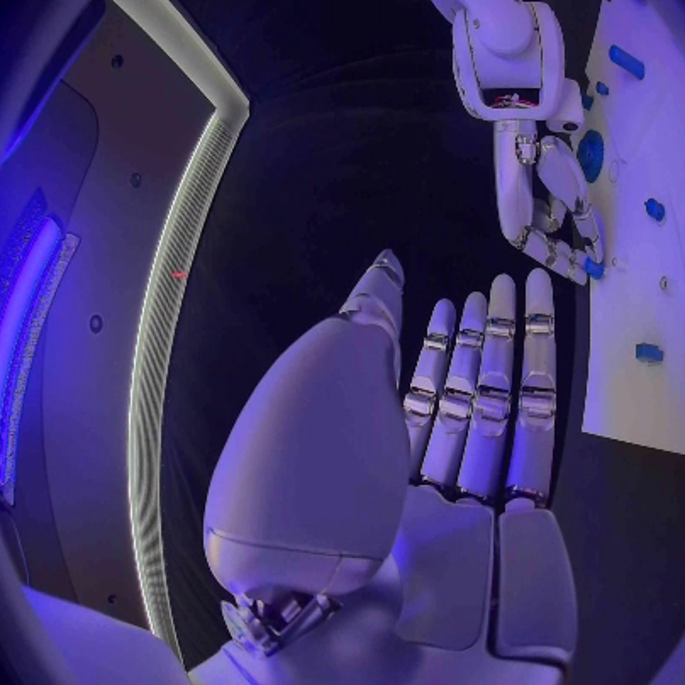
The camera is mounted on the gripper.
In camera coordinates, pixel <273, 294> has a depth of 82.4 cm.
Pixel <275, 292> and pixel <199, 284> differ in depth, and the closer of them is pixel <275, 292>.
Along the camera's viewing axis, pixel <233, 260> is 98.1 cm out.
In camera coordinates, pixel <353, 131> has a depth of 81.0 cm.
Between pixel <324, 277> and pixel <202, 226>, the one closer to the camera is pixel <324, 277>.
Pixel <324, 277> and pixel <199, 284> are 78.8 cm apart.
